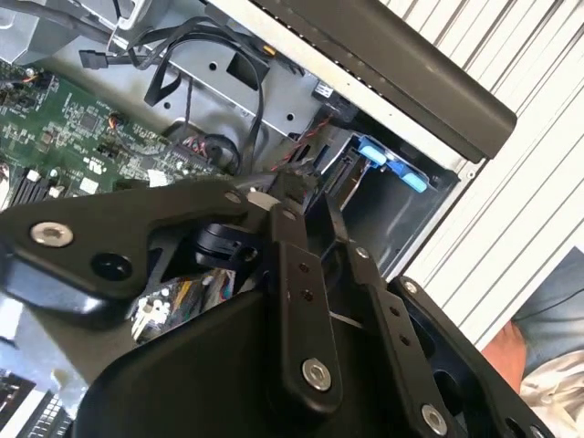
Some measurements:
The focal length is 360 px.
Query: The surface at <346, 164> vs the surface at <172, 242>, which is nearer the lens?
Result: The surface at <172, 242>.
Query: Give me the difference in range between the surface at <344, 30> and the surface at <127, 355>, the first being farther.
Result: 11.4 cm.
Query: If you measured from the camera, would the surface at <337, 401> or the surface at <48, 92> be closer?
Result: The surface at <337, 401>.
